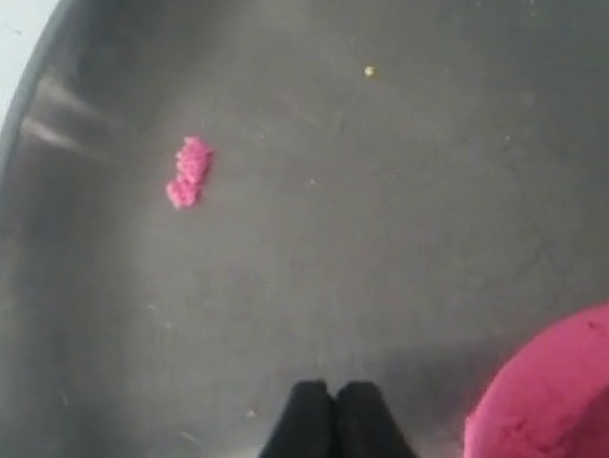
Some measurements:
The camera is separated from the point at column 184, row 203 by 158 mm.
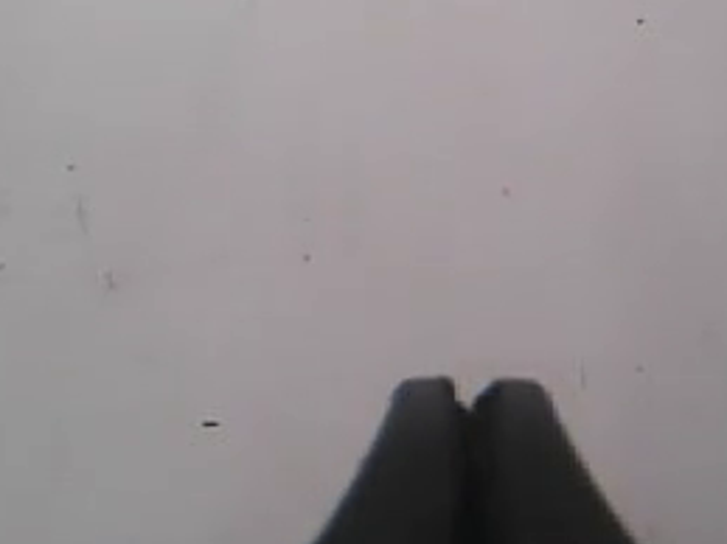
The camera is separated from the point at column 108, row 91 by 288 mm.
